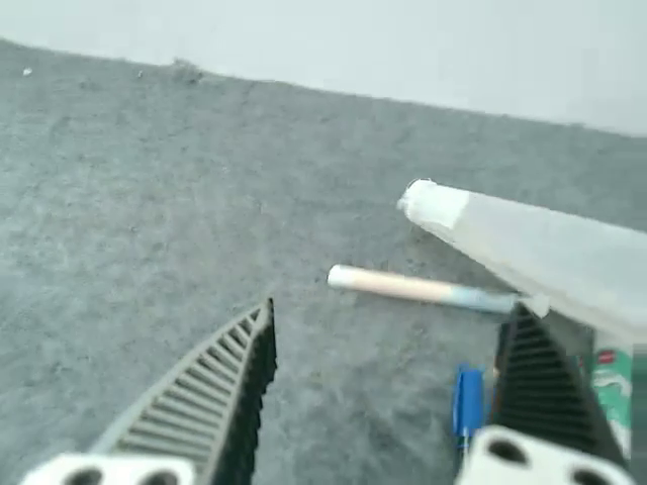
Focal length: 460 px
What's the depth to the surface at (427,309)?
A. 106mm
B. 167mm
C. 418mm
D. 264mm
=> D
Tell me the distance between the surface at (39,322) and the surface at (72,133).
A. 336mm
B. 195mm
=> B
What's farther from the viewpoint: the surface at (72,133) or the surface at (399,237)?
A. the surface at (72,133)
B. the surface at (399,237)
=> A
Given 650mm, is the surface at (11,176) nearer the camera than that?
A. Yes
B. No
=> A
Give the 3D distance separating the surface at (11,176) and the surface at (427,309).
A. 327mm
B. 191mm
C. 111mm
D. 563mm
=> A
distance from camera to the surface at (39,322)?
A. 82mm
B. 179mm
C. 265mm
D. 121mm
=> C
Is the surface at (569,115) nearer than 800mm to the camera or not?
A. No
B. Yes
=> B
